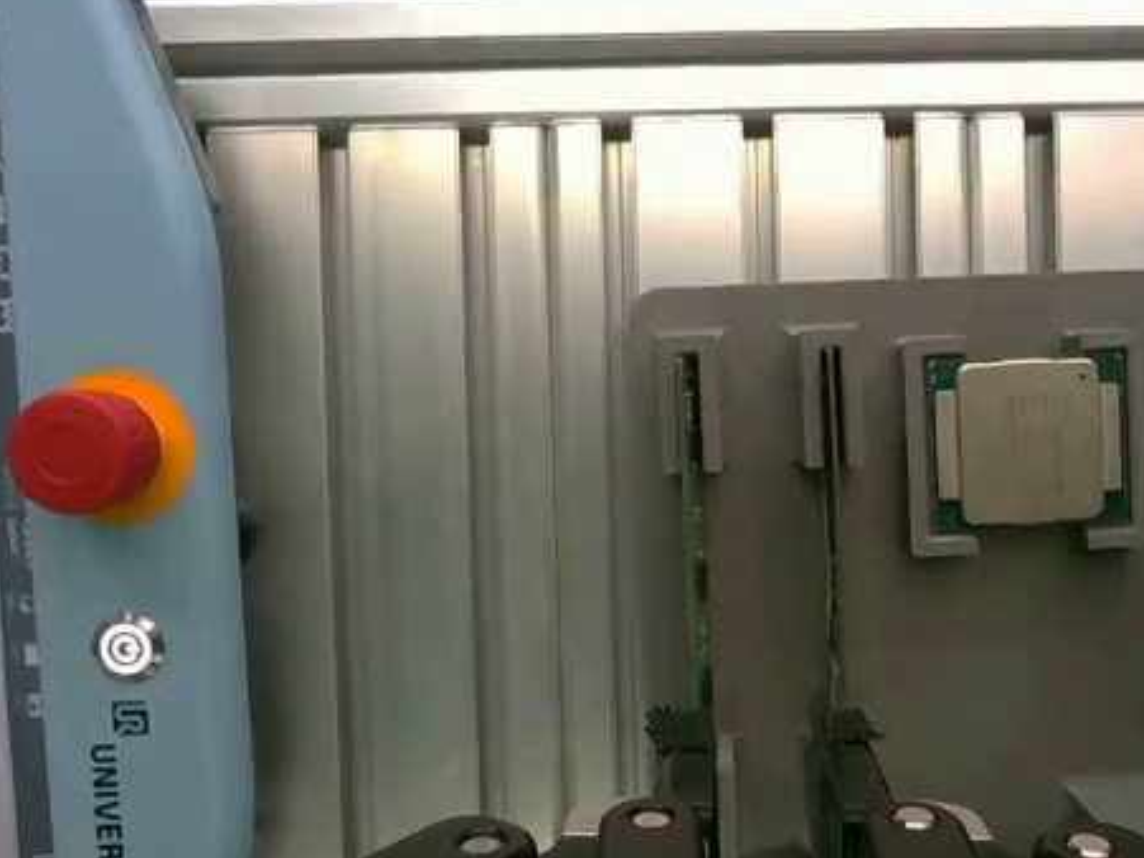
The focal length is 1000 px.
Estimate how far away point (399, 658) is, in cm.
28.4
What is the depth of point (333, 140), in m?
0.283
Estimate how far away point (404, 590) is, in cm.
28.4
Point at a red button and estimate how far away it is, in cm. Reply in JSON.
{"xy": [82, 448], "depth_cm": 22.2}
